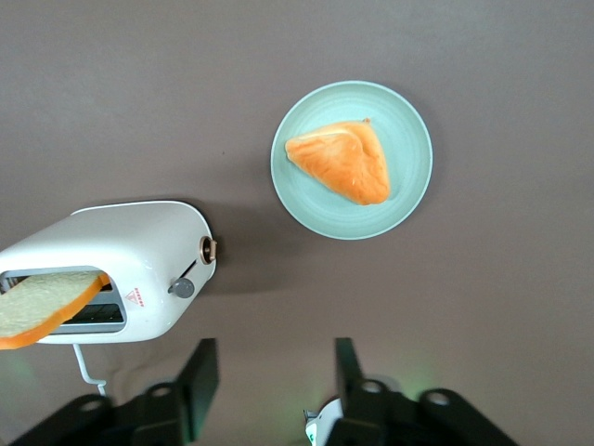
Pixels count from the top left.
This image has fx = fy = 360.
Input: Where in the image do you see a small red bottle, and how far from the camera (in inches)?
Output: I can't tell, because I don't see any small red bottle.
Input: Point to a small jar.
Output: I can't answer that: there isn't a small jar in the photo.
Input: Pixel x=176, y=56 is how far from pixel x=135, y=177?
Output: 7.0 inches
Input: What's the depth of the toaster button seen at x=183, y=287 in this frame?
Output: 15.4 inches
